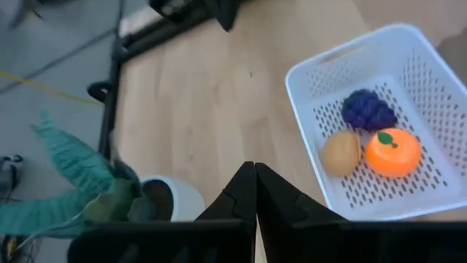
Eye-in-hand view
- Can you estimate how wide the tan oval fruit actually is? Report lengths in mm.
- Looks like 44 mm.
- Tell me the distance from the camera to the tan oval fruit. Report lengths in mm.
- 282 mm or so.
